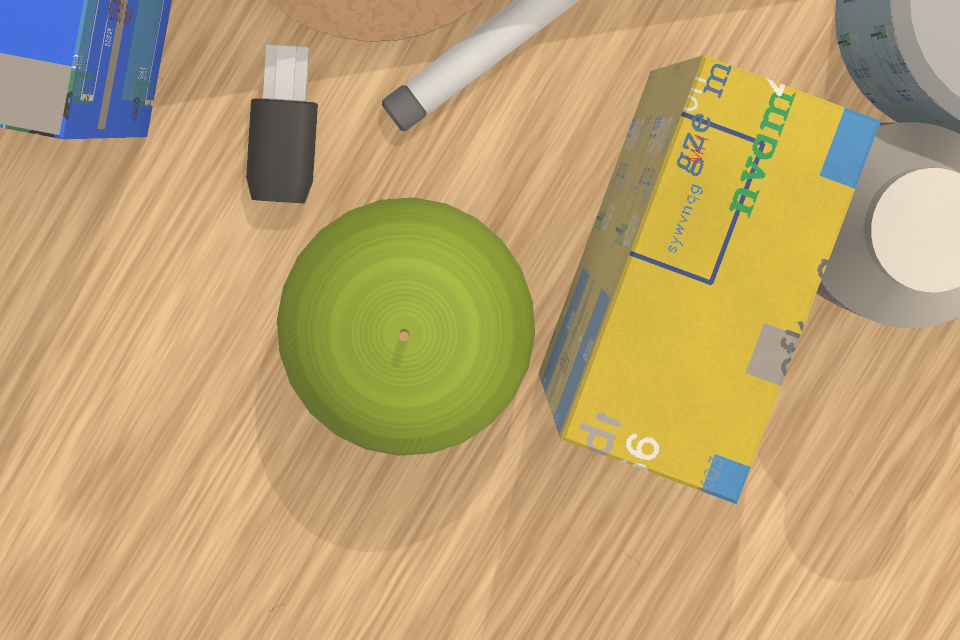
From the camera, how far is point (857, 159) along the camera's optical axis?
0.69m

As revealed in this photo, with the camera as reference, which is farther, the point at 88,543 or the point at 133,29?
the point at 88,543

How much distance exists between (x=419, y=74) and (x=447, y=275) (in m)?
0.07

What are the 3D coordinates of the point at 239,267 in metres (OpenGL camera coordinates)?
(-0.067, 0.015, -0.885)

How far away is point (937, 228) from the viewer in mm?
765

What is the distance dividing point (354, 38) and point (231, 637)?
0.560 ft

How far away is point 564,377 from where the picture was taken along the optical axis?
763mm

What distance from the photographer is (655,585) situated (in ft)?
2.92

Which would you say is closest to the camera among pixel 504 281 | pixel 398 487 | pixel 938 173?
pixel 938 173

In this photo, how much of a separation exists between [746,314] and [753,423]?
0.94 inches

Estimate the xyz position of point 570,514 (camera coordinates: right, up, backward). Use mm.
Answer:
(25, -54, -890)

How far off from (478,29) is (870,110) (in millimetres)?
111

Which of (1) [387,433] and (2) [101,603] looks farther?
(2) [101,603]

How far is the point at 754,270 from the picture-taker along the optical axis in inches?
27.34

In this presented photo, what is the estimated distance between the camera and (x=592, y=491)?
889mm

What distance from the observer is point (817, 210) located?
27.32 inches

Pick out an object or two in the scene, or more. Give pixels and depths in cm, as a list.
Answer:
- box (702,272): 69.4 cm
- bottle (901,231): 76.5 cm

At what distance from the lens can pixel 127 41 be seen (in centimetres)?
78.6
